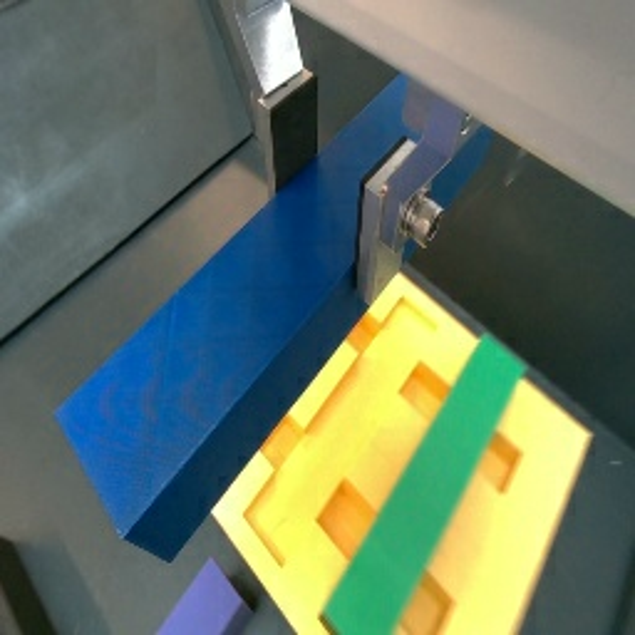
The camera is 13.4 inches above the table.
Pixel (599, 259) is 4.5 inches above the table.
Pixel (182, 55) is 3.1 inches above the table.
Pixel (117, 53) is 4.0 inches above the table.
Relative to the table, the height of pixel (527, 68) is 12.2 inches.
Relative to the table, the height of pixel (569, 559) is 0.0 inches.
